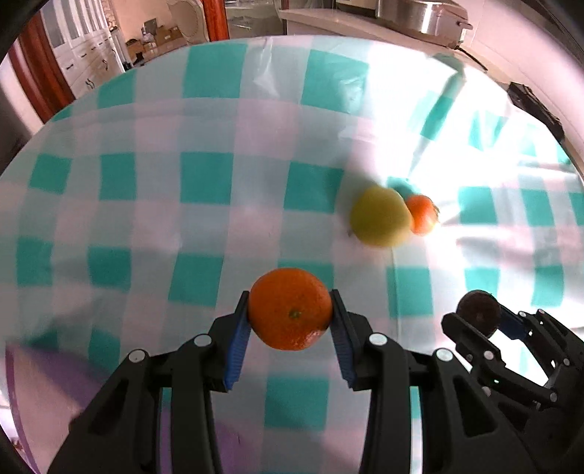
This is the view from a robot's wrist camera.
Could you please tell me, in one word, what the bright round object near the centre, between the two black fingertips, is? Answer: Orange
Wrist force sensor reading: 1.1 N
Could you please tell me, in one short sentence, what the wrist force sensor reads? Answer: The wrist force sensor reads 1.1 N.
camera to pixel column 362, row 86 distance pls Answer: Estimated at 16.8 centimeters.
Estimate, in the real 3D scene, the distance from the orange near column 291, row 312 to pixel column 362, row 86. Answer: About 19.5 centimeters apart.
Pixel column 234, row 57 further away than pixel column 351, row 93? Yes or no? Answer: no
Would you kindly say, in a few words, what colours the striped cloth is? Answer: Teal and white
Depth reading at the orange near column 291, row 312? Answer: 9.3 centimeters or so.
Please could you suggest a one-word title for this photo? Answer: Grasping
